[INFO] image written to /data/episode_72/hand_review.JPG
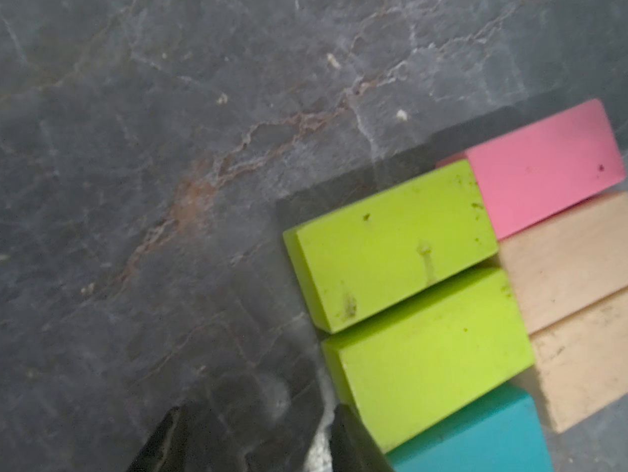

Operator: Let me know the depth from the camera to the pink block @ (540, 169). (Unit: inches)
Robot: Looks like 5.0 inches.
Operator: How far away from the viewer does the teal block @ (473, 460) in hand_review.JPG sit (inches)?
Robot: Estimated at 4.3 inches.
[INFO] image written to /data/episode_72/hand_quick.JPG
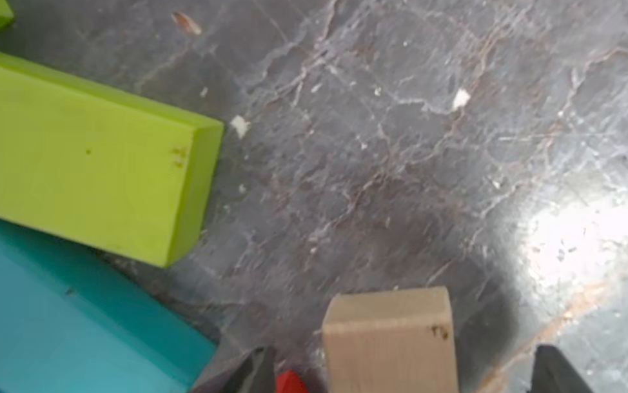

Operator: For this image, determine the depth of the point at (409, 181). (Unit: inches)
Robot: Close to 4.0 inches.
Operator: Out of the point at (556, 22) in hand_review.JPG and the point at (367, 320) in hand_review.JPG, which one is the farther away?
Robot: I think the point at (556, 22) in hand_review.JPG.
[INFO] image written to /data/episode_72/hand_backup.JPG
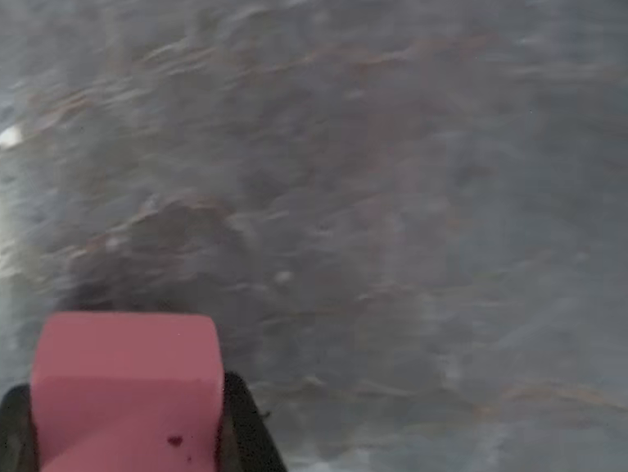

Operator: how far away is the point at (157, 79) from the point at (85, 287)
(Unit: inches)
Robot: Estimated: 1.5 inches.
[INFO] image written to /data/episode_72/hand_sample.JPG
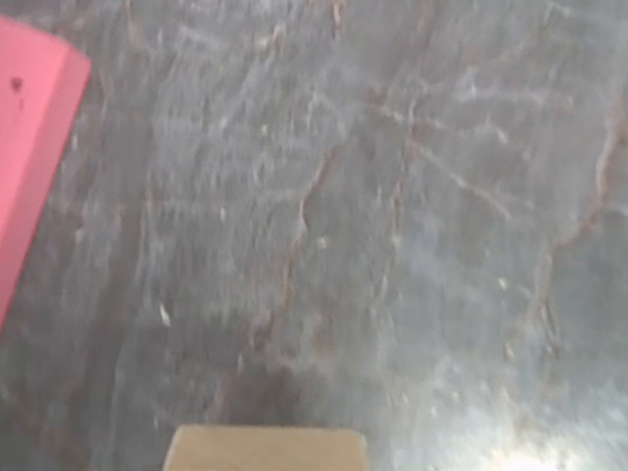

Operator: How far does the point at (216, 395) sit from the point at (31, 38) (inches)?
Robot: 3.0 inches
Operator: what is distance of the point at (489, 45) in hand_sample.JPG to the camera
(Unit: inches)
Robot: Around 5.1 inches.
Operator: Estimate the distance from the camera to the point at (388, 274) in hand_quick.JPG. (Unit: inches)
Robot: Somewhere near 4.3 inches.
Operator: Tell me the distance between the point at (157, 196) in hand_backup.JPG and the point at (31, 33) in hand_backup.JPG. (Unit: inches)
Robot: My estimate is 1.3 inches.
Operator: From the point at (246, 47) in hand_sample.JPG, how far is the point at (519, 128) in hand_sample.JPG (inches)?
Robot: Best guess: 2.4 inches.
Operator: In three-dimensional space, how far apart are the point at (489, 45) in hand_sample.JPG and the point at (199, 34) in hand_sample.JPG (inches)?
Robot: Looks like 2.4 inches.
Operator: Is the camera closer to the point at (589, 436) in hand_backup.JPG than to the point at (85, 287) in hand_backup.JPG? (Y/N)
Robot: N
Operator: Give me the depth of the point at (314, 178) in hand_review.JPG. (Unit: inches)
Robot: Its depth is about 4.4 inches.
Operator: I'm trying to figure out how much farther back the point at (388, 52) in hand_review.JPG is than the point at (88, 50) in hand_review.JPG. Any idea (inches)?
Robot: 1.5 inches, approximately.
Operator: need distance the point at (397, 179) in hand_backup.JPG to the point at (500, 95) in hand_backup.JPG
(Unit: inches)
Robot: Close to 0.8 inches.
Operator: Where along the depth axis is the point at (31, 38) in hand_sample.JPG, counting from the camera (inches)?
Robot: Looks like 4.3 inches.
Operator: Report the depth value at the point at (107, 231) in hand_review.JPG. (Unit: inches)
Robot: I'd estimate 3.4 inches.
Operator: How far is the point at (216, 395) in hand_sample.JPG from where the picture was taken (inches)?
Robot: Its depth is about 5.0 inches.
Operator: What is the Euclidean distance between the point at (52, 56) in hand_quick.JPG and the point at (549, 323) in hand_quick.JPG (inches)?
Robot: roughly 5.3 inches
